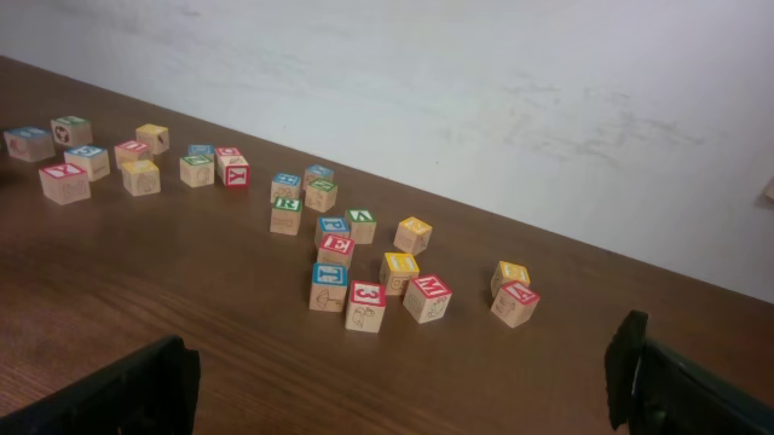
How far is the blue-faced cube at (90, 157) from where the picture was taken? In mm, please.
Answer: 444 mm.
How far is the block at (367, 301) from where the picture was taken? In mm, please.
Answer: 330 mm.
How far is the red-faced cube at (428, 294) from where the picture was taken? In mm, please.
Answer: 356 mm.
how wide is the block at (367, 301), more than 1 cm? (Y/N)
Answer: Y.
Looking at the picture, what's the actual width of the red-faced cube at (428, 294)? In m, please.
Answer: 0.039 m.
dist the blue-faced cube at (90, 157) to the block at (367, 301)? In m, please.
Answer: 0.368 m.
